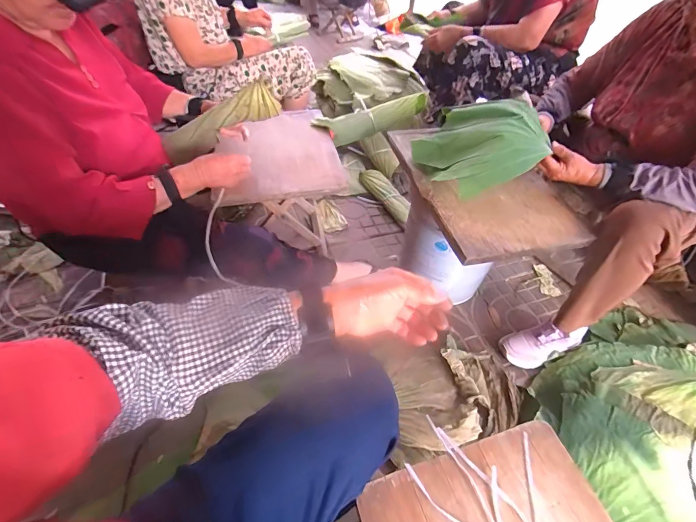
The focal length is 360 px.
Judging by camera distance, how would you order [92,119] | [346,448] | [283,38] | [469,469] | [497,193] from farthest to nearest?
[283,38] → [497,193] → [92,119] → [469,469] → [346,448]

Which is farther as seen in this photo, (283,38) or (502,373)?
(283,38)

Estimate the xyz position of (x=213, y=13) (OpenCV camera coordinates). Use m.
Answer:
(-0.449, -0.825, 1.187)

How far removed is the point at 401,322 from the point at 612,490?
2.049ft

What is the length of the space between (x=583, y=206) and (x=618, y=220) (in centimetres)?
66.1

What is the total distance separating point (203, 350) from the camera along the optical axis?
33.3 cm

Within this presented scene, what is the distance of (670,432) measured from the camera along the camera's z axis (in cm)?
75.3

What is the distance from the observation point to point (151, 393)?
1.035ft

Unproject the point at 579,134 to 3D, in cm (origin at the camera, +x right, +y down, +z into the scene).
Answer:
(60.5, -33.2, 93.0)

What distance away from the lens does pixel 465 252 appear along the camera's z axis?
2.248 feet

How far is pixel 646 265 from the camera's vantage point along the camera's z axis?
0.712 meters

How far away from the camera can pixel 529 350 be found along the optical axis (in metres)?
0.942

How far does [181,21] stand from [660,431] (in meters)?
1.611

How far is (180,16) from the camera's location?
1.050 m

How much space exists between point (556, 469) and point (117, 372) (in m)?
0.592

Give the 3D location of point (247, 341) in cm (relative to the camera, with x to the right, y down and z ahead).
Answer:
(-9.5, 7.6, 33.6)

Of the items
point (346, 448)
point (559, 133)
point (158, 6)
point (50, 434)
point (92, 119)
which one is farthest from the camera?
point (158, 6)

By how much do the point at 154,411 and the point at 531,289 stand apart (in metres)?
1.108

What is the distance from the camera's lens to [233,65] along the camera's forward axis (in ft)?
4.109

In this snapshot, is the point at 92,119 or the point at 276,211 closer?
the point at 92,119

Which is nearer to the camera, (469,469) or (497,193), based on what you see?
(469,469)

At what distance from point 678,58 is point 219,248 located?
1.023 m

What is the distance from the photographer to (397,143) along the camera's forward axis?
935mm
